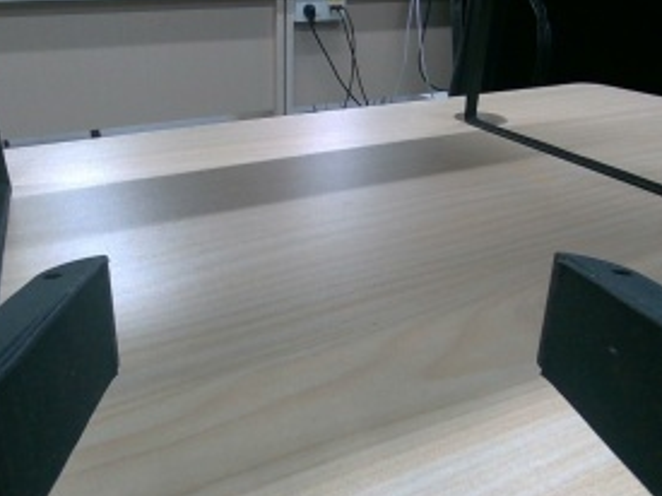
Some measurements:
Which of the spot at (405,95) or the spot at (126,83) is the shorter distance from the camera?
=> The spot at (126,83)
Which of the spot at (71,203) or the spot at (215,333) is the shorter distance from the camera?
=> The spot at (215,333)
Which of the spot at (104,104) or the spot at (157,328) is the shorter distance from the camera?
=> The spot at (157,328)
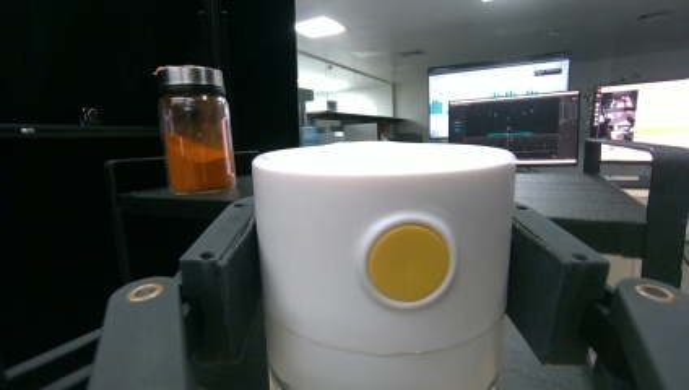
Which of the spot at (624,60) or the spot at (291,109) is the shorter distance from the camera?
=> The spot at (291,109)
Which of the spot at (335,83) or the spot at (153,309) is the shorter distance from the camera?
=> The spot at (153,309)
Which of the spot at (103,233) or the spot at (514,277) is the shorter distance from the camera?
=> The spot at (514,277)
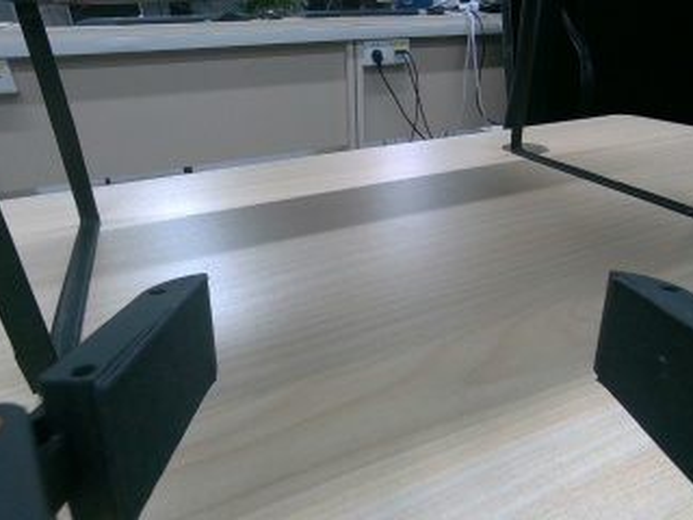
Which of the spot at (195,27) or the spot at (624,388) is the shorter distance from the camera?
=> The spot at (624,388)
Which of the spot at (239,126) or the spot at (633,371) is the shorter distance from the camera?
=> The spot at (633,371)
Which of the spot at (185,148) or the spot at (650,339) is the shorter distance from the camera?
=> The spot at (650,339)
